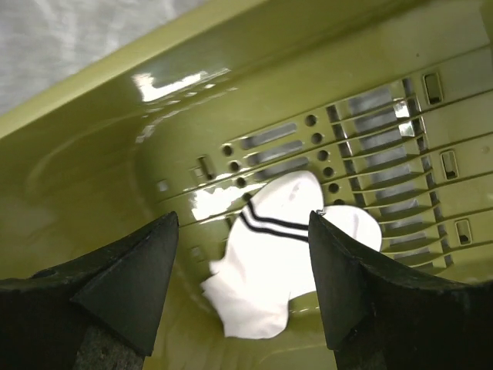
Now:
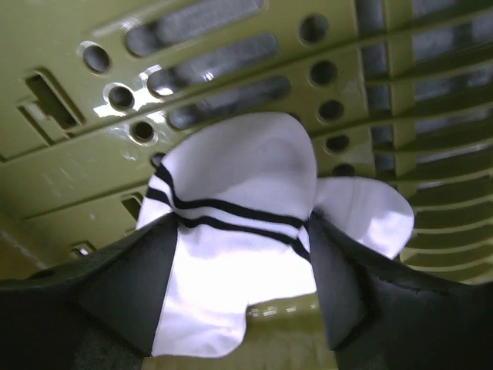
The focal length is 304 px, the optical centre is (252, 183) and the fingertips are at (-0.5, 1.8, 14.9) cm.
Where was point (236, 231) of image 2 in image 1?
[283, 236]
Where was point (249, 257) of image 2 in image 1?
[289, 253]
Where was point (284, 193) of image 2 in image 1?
[307, 213]
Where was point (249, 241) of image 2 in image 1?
[289, 242]
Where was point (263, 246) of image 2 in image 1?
[296, 245]
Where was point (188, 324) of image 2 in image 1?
[250, 310]
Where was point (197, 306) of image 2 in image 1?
[257, 295]
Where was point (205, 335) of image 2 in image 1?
[261, 320]
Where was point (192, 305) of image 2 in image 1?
[253, 294]
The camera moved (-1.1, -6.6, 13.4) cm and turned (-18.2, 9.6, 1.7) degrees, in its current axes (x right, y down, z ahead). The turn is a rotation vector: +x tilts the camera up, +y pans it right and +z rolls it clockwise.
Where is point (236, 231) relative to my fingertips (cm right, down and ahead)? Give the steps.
Same point in image 1: (283, 236)
Lens distortion: small
Corrected for the turn = (283, 236) rotated by (18.2, -9.6, -1.7) degrees = (232, 138)
Disparity in y = 138 − 231 = -93 px
Pixels from centre = 138 − 183 = -45 px
Depth = (focal length × move down − pixels from centre × move ahead) / disparity = (304 × (-6.6) − (-45) × 13.4) / (-93) = (-2006.4 − (-603)) / (-93) = -1403.4 / (-93) = 15.1 cm
Right of the camera = (x − centre x) × depth / focal length = (236 − 252) × 15.1 / 304 = -0.8 cm
Down from the camera = (y − centre y) × depth / focal length = (231 − 183) × 15.1 / 304 = 2.4 cm
From the fingertips = (right, down, depth) − fingertips = (-0.8, 2.4, 15.1) − (-0.5, 1.8, 14.9) = (-0.3, 0.6, 0.2) cm
Would closing now pinch that exact spot? yes
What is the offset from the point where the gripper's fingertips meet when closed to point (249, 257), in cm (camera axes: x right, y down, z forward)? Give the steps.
Same point in image 1: (289, 253)
Lens distortion: small
Corrected for the turn = (289, 253) rotated by (18.2, -9.6, -1.7) degrees = (238, 154)
Disparity in y = 154 − 257 = -103 px
Pixels from centre = 154 − 183 = -29 px
Depth = (focal length × move down − pixels from centre × move ahead) / disparity = (304 × (-6.6) − (-29) × 13.4) / (-103) = (-2006.4 − (-388.6)) / (-103) = -1617.8 / (-103) = 15.7 cm
Right of the camera = (x − centre x) × depth / focal length = (249 − 252) × 15.7 / 304 = -0.2 cm
Down from the camera = (y − centre y) × depth / focal length = (257 − 183) × 15.7 / 304 = 3.8 cm
From the fingertips = (right, down, depth) − fingertips = (-0.2, 3.8, 15.7) − (-0.5, 1.8, 14.9) = (0.3, 2.0, 0.8) cm
Would closing now pinch that exact spot? no
